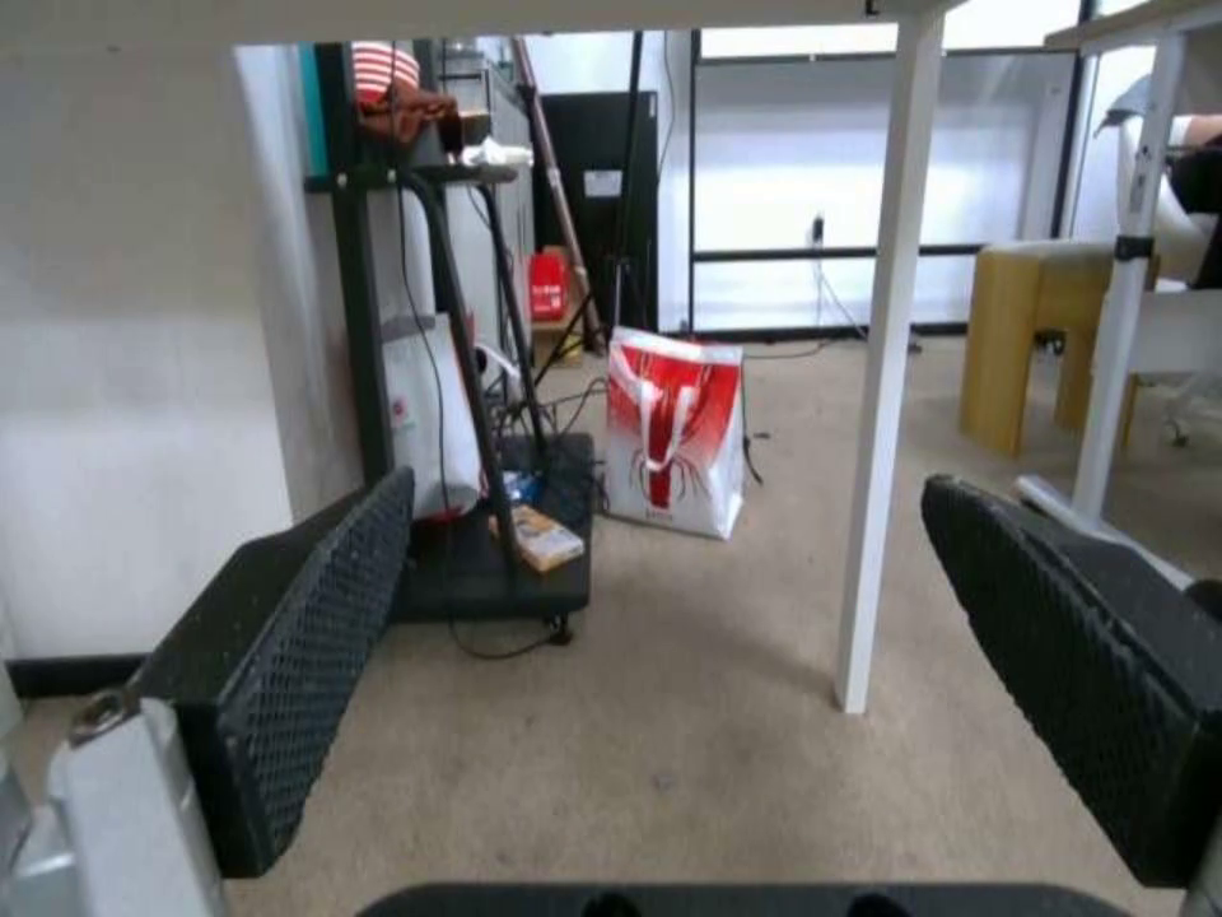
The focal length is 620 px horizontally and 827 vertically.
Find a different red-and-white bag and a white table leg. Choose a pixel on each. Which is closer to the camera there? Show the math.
Different red-and-white bag: pixel (672, 390), depth: about 130.8 cm
White table leg: pixel (918, 55), depth: about 67.0 cm
Depths: 67.0 < 130.8
Closer to the camera: white table leg
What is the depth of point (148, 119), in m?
0.782
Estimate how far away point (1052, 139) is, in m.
2.725
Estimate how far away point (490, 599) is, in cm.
102.9
